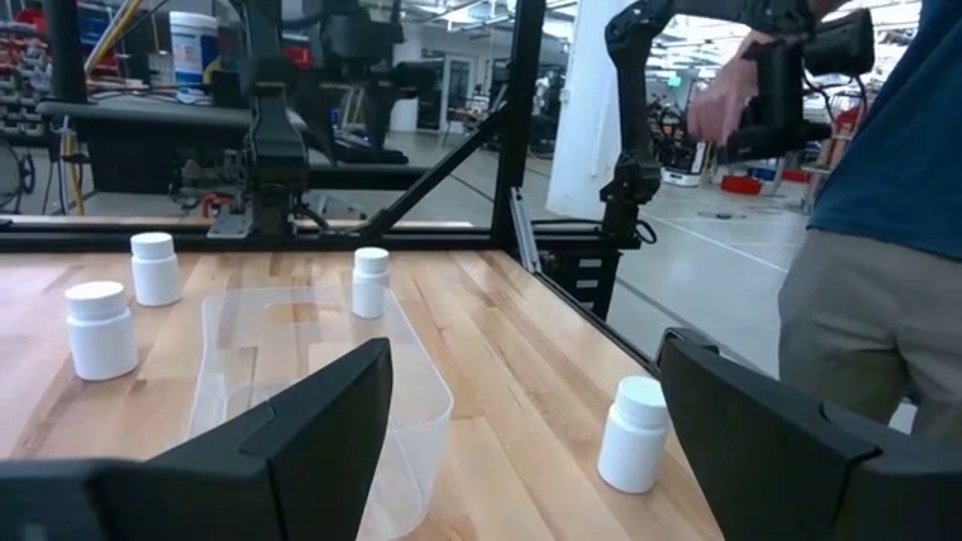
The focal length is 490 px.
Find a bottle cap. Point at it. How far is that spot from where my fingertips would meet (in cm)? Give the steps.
Where the fingertips would meet: at (530, 361), depth ~ 11.0 cm
Bottle cap: at (639, 400), depth ~ 28.1 cm
Ahead = object depth - fingertip depth = 28.1 - 11.0 = 17.1 cm
Right of the fingertips ~ 7.9 cm
Down from the fingertips ~ 5.3 cm
Straight-line distance = sqrt(ahead**2 + right**2 + down**2) = sqrt(17.1**2 + 7.9**2 + 5.3**2) = 19.6 cm
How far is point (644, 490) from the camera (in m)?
0.29
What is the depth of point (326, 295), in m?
0.45
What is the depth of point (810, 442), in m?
0.06
